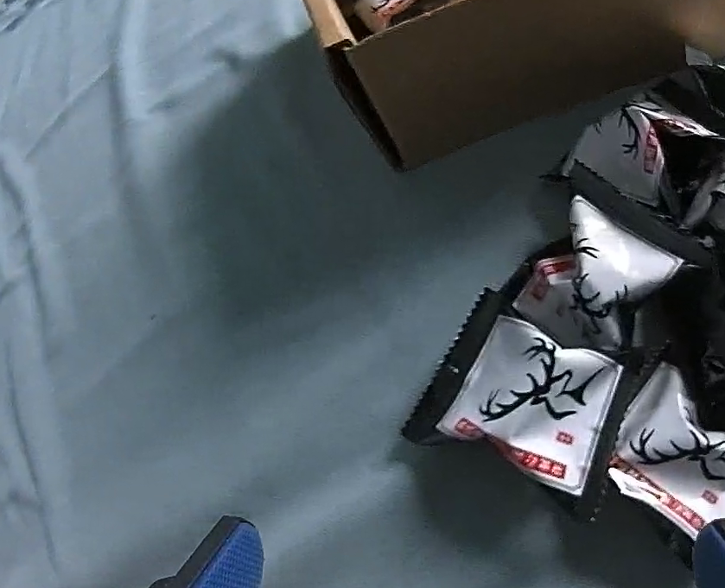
**Is point (112, 270) in front of point (328, 327), as seen from the camera?**
No

**From this vantage point, how far off is point (200, 581)? Use a full sentence.**
The distance from the camera to point (200, 581) comes out to 8.2 cm.

**Estimate the camera's range to point (115, 544). Use a full sentence.**
Point (115, 544) has a depth from the camera of 21.2 cm.

**From this vantage point, how far off is point (627, 439)? Use a full sentence.**
The distance between the lens and point (627, 439) is 13.9 cm.

